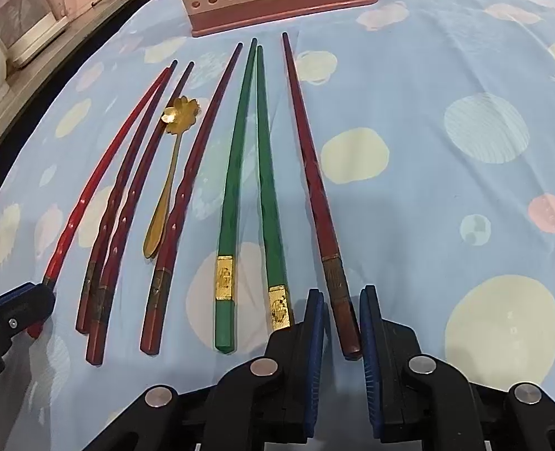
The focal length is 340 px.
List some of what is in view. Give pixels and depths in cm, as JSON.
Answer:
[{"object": "dark red chopstick", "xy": [310, 170], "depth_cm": 16.2}]

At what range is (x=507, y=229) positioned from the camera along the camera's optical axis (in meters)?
0.12

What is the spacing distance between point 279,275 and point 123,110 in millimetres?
219

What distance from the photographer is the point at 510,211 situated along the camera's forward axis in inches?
4.68

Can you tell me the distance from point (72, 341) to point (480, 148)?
23.2 cm

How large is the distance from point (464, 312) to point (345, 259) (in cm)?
5.1

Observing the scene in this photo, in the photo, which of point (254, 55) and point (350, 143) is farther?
point (254, 55)

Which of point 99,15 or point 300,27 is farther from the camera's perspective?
point 99,15

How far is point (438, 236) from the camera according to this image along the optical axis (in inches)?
4.93

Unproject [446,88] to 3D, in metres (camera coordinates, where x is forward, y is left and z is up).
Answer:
(0.164, -0.092, 0.078)

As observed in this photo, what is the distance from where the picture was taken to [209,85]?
0.24m

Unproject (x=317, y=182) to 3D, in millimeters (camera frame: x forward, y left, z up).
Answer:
(156, -18, 20)

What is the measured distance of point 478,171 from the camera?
13.3 centimetres

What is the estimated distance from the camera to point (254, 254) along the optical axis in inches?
5.83

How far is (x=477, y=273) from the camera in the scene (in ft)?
0.37

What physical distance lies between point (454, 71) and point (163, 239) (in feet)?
0.62

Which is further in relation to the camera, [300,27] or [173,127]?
[300,27]

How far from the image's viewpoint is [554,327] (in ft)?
0.30
